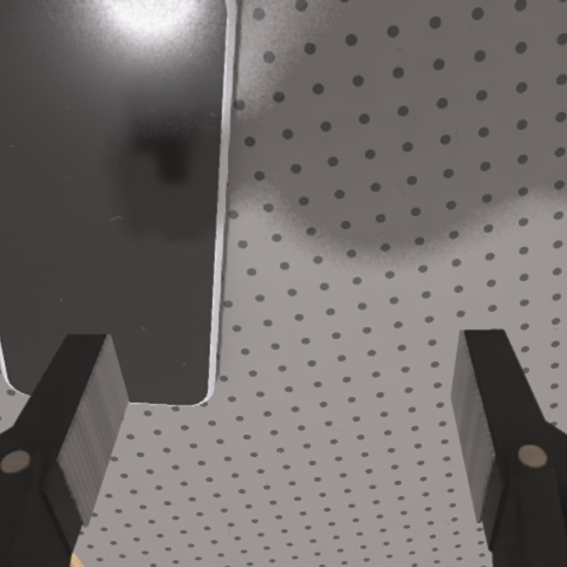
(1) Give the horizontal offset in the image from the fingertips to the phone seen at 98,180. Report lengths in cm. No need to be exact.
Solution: left by 5
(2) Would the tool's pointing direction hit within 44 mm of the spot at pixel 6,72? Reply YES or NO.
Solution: NO
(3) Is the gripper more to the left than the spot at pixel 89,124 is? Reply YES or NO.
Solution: NO
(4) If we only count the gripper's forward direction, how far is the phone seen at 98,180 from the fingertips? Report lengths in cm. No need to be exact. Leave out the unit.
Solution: 5
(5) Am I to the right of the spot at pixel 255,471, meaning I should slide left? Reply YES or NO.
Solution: YES
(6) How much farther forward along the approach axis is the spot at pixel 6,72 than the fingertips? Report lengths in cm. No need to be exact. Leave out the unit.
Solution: 5
